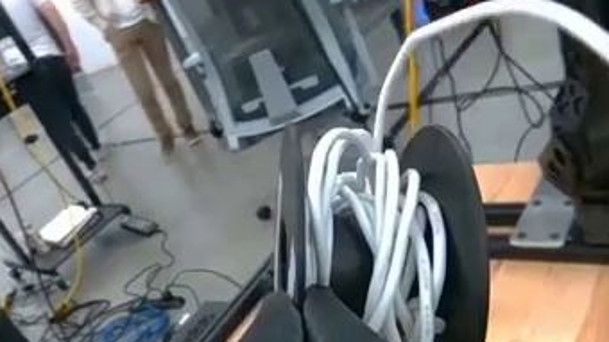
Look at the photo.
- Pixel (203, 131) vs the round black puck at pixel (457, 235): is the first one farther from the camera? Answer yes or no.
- yes
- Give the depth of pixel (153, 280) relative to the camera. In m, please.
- Close to 2.488 metres.
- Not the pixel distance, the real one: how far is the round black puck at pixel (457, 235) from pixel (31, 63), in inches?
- Close to 113.4 inches.
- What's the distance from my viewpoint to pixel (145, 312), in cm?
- 226.8 centimetres from the camera.
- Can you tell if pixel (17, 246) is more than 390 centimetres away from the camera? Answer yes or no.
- no
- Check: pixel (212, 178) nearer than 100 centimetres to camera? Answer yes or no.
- no
